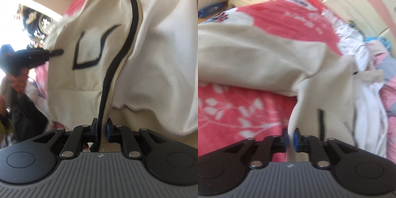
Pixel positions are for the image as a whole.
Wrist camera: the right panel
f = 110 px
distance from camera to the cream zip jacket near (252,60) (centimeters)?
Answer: 18.0 cm or so.
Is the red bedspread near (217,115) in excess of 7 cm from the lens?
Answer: yes
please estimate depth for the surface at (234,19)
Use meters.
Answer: Looks like 0.223 m.
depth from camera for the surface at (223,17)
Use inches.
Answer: Roughly 8.1 in.
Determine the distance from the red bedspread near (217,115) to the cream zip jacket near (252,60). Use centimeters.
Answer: Estimated: 10.8 cm.
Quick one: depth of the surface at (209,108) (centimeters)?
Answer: Somewhere near 13.6 cm.
